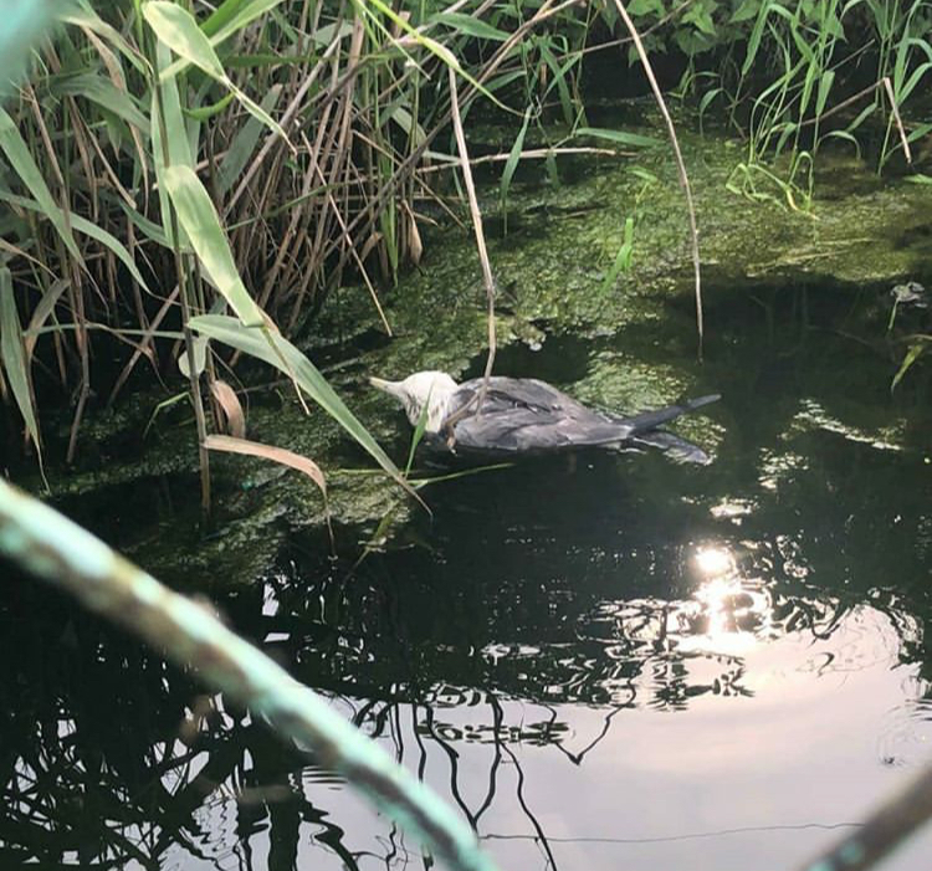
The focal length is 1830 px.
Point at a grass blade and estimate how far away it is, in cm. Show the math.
Location: (295, 372)
Endpoints: (203, 314), (411, 491)
Apparent size = √((411 − 203)² + (491 − 314)²) = 273 px
True size ≈ 34.4 cm
Distance = focal length × true size / apparent size = 1830 × 34.4 / 273 = 230.6 cm
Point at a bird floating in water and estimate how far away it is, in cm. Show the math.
Location: (528, 419)
Endpoints: (369, 382), (707, 456)
Apparent size = √((707 − 369)² + (456 − 382)²) = 346 px
True size ≈ 54.0 cm
Distance = focal length × true size / apparent size = 1830 × 54.0 / 346 = 285.6 cm
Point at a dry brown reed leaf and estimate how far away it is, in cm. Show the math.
Location: (269, 455)
Endpoints: (208, 436), (322, 474)
Apparent size = √((322 − 208)² + (474 − 436)²) = 120 px
True size ≈ 16.1 cm
Distance = focal length × true size / apparent size = 1830 × 16.1 / 120 = 245.5 cm
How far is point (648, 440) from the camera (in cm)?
285.6
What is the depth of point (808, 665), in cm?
234.2
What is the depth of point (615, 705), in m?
2.299
